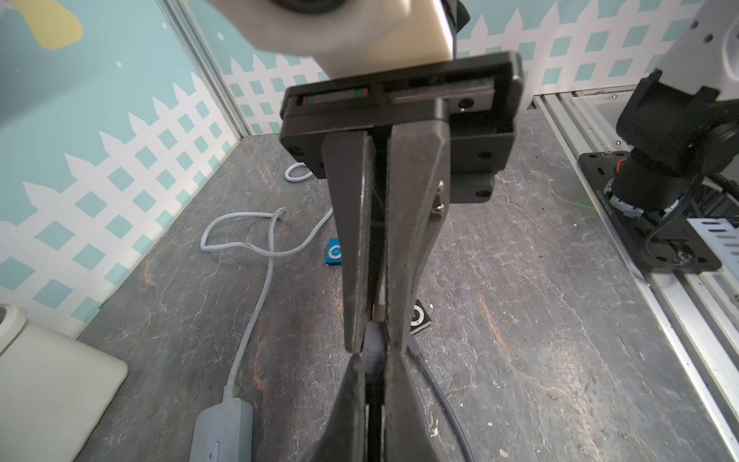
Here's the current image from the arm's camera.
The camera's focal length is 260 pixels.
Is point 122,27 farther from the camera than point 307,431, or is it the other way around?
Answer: Point 122,27.
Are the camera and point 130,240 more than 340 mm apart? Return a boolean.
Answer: True
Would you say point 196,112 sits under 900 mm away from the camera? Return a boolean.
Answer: True
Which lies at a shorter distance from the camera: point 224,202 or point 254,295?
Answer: Point 254,295.
